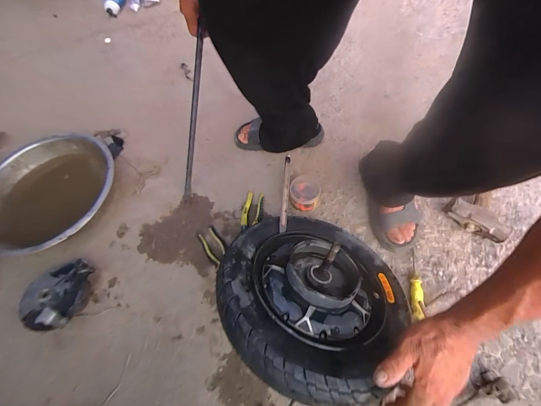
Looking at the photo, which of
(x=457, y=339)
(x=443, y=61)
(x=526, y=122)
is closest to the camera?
(x=457, y=339)

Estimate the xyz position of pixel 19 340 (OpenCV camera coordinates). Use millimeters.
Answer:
(-630, 344, 623)

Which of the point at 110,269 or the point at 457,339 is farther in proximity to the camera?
the point at 110,269

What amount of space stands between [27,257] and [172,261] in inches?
16.29

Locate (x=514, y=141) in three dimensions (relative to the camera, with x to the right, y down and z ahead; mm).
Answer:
(342, -87, 350)

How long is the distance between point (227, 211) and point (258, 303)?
13.78 inches

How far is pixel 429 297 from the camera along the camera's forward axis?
609 mm

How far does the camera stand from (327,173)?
2.537 ft

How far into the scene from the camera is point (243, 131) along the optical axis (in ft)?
2.730

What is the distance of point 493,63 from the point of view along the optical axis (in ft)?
1.185

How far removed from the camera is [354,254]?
1.907 ft

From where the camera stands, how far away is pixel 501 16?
34.4 centimetres

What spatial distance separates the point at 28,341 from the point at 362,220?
3.009ft

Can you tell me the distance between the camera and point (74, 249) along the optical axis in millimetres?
696

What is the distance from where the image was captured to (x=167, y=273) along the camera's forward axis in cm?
67.1

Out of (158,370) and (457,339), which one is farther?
(158,370)

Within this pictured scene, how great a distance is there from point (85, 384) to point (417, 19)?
1791mm

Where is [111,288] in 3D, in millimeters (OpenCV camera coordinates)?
(-422, 227, 660)

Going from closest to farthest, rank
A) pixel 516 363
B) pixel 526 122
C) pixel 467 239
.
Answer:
1. pixel 526 122
2. pixel 516 363
3. pixel 467 239

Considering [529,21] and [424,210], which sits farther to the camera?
[424,210]

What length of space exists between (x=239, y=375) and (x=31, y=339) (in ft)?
1.737

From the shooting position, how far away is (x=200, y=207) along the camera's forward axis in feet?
2.445

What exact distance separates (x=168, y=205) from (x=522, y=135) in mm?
785
